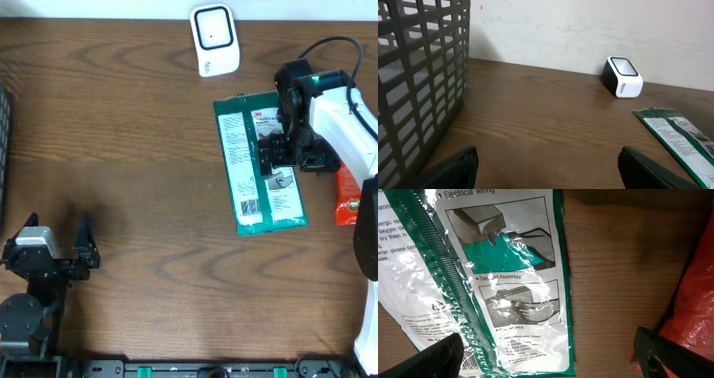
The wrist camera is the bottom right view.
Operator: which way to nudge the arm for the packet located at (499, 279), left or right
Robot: left
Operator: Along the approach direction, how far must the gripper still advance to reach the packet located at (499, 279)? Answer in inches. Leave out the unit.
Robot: 1.0
